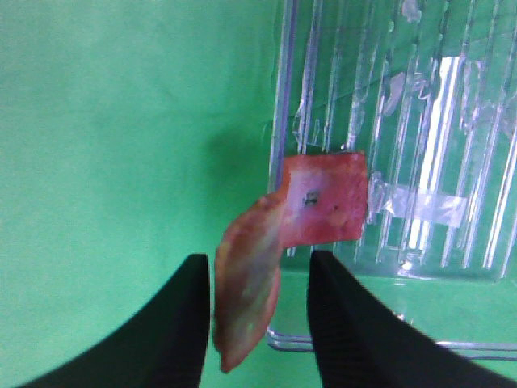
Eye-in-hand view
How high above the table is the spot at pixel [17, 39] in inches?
0.0
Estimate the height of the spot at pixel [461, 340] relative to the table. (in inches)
1.7
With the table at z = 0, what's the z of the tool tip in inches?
2.8
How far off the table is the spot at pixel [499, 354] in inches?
1.9
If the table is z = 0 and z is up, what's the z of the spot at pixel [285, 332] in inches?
1.8
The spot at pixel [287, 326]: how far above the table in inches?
1.6
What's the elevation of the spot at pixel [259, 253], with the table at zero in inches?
3.1
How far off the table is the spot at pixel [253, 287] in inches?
3.2
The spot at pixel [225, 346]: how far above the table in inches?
3.4
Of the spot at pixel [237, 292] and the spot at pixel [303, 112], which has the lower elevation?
spot at pixel [303, 112]
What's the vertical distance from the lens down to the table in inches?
7.1
